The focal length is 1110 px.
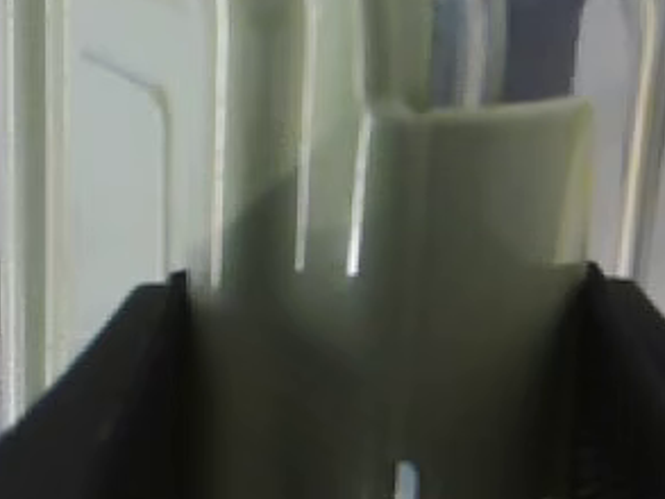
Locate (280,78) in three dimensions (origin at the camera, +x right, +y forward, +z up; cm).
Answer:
(-0.5, 10.2, 1.6)

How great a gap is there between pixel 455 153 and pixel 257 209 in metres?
0.02

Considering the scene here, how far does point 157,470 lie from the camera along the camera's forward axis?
0.326ft

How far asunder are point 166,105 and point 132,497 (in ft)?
0.15

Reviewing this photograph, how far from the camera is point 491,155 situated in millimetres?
99

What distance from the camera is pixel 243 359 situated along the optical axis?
0.361 ft

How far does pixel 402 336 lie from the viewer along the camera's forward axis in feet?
0.33

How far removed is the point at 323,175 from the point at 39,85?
0.07 meters

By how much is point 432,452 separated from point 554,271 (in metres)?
0.02

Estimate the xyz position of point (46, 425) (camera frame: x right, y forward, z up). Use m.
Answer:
(-0.022, 0.090, -0.013)

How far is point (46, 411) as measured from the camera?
0.09 meters

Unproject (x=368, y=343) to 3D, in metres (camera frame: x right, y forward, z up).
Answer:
(0.003, 0.101, -0.008)

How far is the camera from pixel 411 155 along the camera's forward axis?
9.6 centimetres

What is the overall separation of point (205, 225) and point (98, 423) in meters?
0.03

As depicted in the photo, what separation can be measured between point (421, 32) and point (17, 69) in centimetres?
8.0

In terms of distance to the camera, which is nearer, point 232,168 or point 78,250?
point 232,168

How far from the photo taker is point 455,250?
0.328 feet

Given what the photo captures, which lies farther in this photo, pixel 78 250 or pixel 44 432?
pixel 78 250

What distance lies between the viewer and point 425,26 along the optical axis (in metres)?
0.10

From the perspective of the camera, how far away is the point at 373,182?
9.7 cm

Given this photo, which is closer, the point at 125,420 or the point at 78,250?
the point at 125,420
